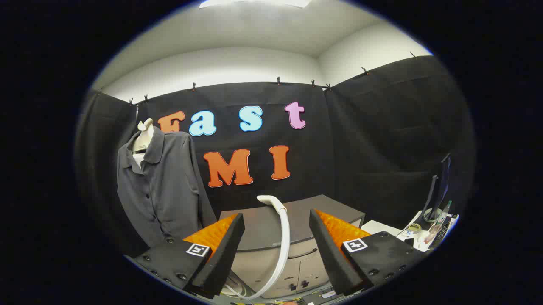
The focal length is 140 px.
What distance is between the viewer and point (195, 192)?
15.50 inches

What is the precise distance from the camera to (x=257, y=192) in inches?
44.99

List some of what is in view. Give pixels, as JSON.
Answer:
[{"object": "ceiling light", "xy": [254, 3]}, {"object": "monitor", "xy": [440, 186]}, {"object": "grey cabinet", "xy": [295, 237]}]

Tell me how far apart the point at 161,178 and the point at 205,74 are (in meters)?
1.385

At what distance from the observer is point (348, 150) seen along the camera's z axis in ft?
3.885

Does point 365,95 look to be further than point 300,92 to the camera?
No

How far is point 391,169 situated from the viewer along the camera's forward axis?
2.574 feet

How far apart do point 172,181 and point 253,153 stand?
0.796m

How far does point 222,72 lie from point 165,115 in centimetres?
82.0

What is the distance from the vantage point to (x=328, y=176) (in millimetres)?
1342

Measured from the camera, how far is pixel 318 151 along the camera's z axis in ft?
4.336

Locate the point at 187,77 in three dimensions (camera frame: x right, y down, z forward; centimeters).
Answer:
(-98.0, -99.6, 102.8)

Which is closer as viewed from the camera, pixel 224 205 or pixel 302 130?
pixel 224 205

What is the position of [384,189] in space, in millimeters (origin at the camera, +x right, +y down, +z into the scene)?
(912, 335, 833)

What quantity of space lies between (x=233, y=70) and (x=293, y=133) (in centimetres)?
108.0

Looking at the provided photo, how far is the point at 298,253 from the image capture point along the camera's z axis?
347mm

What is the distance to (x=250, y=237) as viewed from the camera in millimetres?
392

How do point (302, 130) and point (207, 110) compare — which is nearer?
point (207, 110)
